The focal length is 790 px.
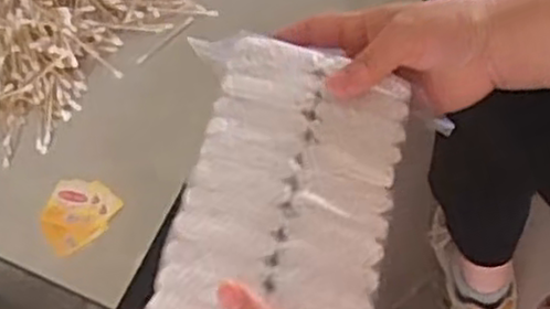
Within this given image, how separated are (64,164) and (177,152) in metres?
0.101

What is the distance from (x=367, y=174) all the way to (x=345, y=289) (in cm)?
7.2

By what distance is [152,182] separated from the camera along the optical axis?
0.715m

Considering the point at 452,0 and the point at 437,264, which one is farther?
the point at 437,264

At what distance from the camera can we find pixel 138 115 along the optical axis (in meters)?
0.752

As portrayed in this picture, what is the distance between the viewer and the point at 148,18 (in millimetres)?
790

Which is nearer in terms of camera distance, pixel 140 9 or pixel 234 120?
pixel 234 120

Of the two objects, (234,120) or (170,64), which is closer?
(234,120)

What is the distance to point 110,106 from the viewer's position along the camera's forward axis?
0.757m

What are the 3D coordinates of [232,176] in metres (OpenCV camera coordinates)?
(-0.024, 0.012, 0.451)

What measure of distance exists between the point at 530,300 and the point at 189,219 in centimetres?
64.0

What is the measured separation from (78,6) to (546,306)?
51.2cm

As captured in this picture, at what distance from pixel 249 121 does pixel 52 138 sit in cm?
33.4

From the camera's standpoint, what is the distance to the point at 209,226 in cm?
43.9

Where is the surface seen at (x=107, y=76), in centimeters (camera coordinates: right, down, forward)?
(-15.8, -7.4, 76.9)

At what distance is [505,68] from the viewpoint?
49.1 cm

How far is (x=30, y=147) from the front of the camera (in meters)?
0.746

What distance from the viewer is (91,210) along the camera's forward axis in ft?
2.309

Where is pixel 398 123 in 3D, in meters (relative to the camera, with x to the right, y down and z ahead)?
(0.075, -0.019, 0.477)

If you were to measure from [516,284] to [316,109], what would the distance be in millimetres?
579

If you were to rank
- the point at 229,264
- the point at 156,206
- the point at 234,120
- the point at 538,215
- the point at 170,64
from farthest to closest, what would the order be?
the point at 538,215, the point at 170,64, the point at 156,206, the point at 234,120, the point at 229,264

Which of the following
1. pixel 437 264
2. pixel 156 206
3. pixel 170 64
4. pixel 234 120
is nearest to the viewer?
pixel 234 120

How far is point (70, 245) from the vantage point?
2.259ft
